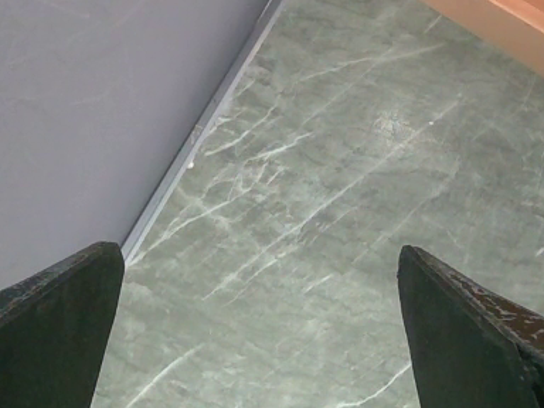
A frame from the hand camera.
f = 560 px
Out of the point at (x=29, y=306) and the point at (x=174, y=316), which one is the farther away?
point at (x=174, y=316)
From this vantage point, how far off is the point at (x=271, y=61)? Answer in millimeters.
364
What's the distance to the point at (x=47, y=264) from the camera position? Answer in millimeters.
321
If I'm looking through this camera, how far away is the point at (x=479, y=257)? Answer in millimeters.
319
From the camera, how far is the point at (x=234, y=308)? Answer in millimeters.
337
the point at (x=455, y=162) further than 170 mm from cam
Yes.
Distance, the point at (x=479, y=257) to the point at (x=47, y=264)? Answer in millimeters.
249
